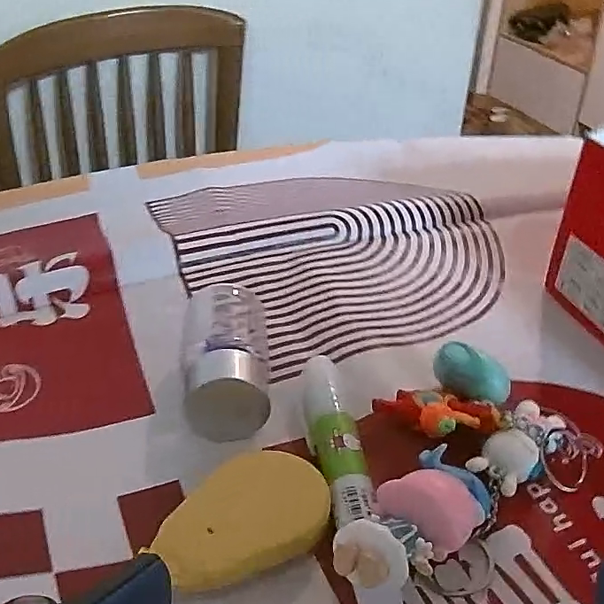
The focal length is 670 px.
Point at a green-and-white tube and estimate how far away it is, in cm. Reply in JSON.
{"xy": [336, 445], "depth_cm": 27.9}
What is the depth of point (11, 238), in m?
0.399
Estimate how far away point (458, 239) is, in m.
0.443
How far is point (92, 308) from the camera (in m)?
0.349
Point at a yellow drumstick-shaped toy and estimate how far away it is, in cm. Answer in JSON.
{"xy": [244, 519], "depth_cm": 24.5}
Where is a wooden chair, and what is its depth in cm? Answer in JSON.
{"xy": [118, 94], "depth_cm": 98.9}
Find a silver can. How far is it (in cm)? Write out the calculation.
Pixel: (223, 363)
Opposite edges: (182, 364), (267, 362)
Apparent size = √((267 − 182)² + (364 − 362)²) = 85 px
True size ≈ 3.8 cm
Depth = focal length × true size ÷ apparent size = 670 × 3.8 ÷ 85 = 30.0 cm
